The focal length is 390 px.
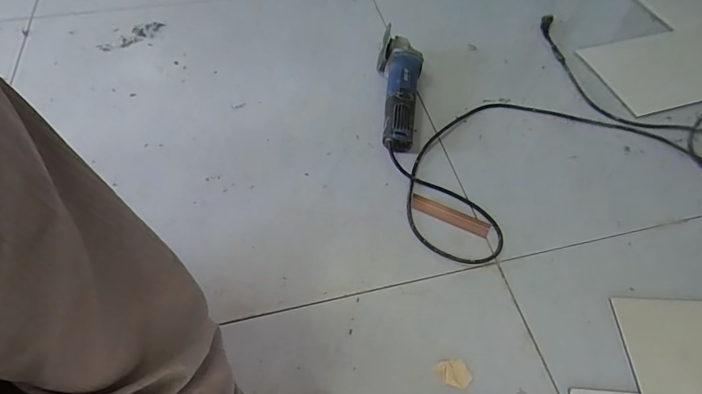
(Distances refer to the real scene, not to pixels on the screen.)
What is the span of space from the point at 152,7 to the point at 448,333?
33.97 inches

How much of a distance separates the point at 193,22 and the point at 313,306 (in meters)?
0.657

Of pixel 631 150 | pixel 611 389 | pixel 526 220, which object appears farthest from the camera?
pixel 631 150

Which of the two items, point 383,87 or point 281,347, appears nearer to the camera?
point 281,347

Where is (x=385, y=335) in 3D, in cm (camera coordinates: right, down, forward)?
(4.8, 19.1, 54.3)

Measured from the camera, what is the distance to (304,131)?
734 millimetres

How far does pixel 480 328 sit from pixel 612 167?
1.246 feet

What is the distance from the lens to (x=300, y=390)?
19.97 inches

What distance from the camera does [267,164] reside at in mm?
686

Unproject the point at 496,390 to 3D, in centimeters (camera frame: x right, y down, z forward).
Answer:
(18.8, 25.0, 50.8)

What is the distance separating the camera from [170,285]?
0.964 ft

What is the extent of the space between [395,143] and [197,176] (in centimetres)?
34.2

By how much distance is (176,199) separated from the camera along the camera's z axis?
2.110 ft

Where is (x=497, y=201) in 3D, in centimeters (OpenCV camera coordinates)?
(23.7, 0.7, 63.7)

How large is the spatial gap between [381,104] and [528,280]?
15.67 inches

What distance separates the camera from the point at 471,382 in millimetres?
510

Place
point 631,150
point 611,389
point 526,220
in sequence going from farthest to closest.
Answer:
point 631,150 → point 526,220 → point 611,389

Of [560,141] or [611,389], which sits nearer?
[611,389]

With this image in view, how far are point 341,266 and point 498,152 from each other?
1.113ft

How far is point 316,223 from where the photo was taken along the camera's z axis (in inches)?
25.10

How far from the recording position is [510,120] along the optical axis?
720 mm

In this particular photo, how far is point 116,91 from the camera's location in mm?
749
